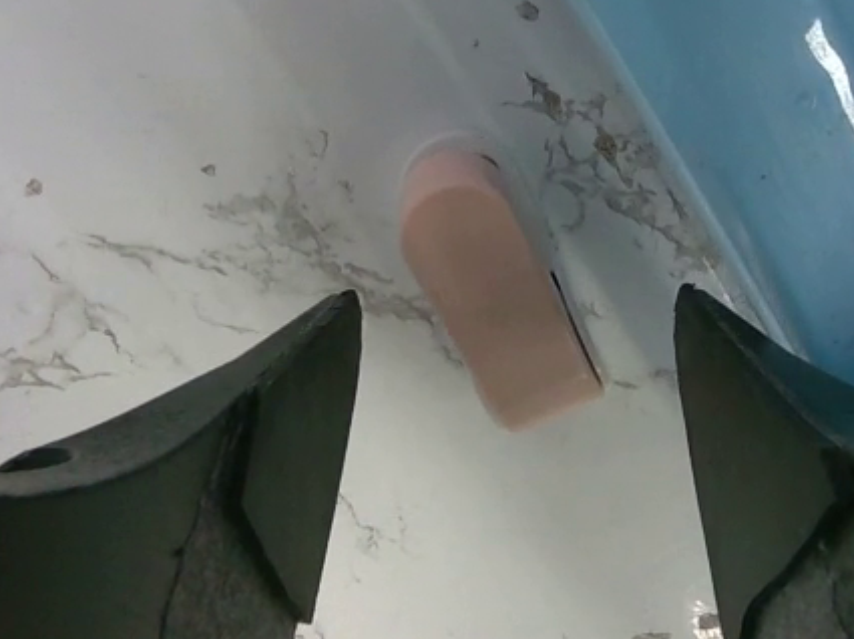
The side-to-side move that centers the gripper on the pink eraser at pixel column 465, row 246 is one centimetre to the left.
